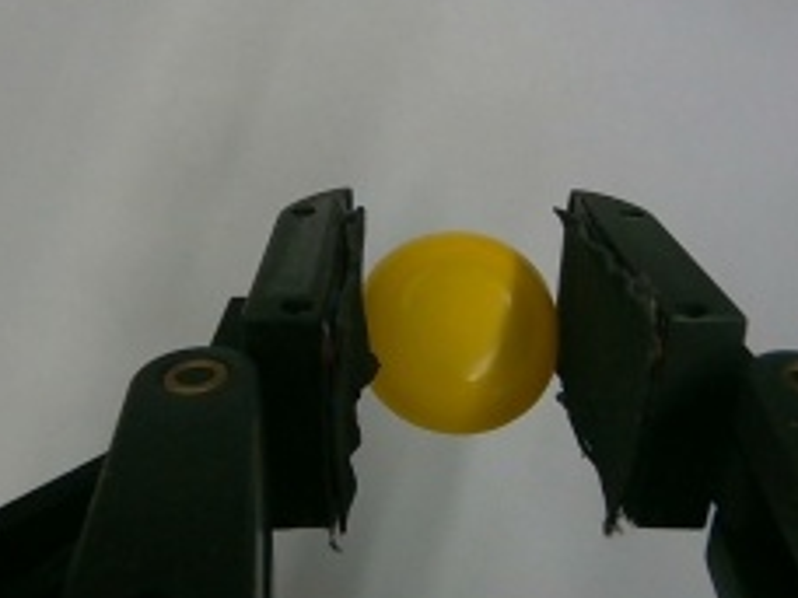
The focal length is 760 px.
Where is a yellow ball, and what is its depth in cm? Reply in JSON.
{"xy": [463, 319], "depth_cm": 8.8}
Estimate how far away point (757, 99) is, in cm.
21.8
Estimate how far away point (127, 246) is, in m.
0.210
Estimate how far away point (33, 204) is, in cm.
21.5
